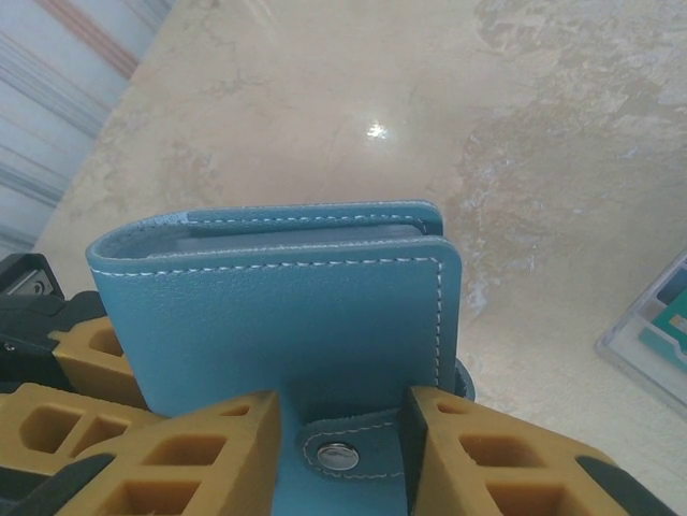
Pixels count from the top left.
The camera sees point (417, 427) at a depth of 80 mm.
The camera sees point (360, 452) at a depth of 96 mm.
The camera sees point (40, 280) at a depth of 150 mm.
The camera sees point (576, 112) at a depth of 308 mm.
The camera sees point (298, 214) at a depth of 91 mm.
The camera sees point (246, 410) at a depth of 81 mm.
